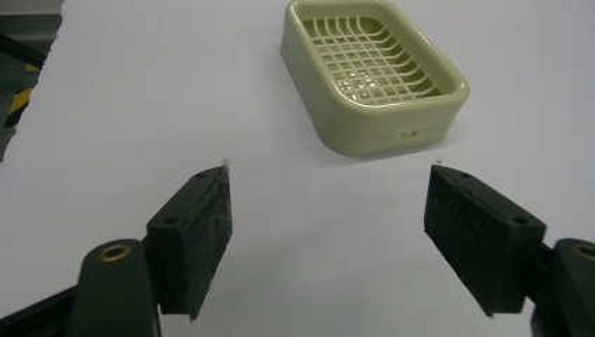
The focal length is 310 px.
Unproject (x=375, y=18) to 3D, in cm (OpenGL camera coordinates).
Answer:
(5.9, 11.3, -22.9)

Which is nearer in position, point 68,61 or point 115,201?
point 115,201

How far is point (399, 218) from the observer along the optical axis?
0.499 feet

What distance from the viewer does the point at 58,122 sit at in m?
0.169

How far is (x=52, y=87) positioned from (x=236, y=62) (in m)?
0.114

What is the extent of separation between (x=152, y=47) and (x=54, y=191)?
0.125m

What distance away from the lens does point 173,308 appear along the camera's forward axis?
0.070 metres

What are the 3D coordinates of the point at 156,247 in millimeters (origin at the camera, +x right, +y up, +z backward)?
(-31, -17, -67)

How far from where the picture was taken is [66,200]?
0.141 m

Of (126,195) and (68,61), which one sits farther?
(68,61)

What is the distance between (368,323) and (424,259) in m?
0.041

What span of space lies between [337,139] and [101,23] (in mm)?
207

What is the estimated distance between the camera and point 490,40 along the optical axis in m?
0.274

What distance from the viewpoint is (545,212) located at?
0.163 metres

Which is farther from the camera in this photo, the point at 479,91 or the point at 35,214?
the point at 479,91

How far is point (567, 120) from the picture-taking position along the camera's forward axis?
0.703 feet

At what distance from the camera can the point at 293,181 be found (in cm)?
15.9

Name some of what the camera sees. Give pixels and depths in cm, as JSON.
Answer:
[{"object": "dish", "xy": [372, 77], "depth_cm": 19.2}]
